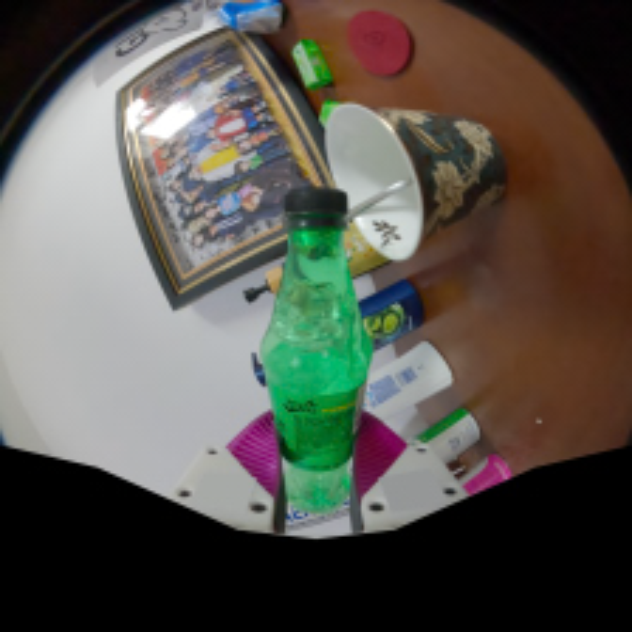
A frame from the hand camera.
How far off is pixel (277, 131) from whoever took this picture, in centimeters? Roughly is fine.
approx. 30 centimeters
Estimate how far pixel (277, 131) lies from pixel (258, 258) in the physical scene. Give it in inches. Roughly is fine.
approx. 8 inches
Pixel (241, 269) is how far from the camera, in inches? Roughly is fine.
approx. 14 inches
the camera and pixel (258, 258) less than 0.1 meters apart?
no
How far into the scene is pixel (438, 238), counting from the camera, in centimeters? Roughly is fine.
approx. 22 centimeters
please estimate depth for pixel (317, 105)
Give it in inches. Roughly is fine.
approx. 11 inches
